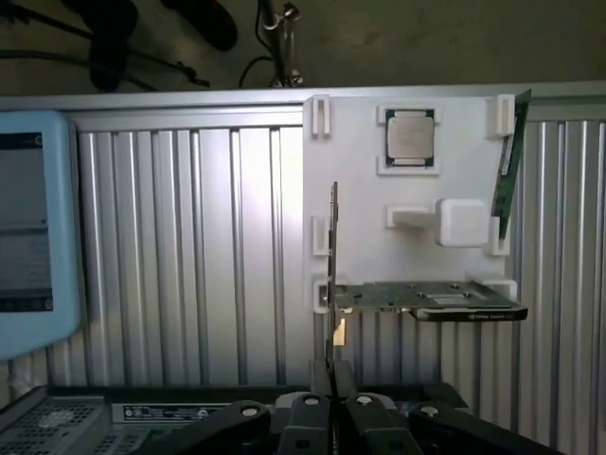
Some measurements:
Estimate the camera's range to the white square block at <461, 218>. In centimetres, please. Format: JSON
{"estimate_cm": 21.5}

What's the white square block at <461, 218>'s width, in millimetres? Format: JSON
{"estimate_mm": 29}

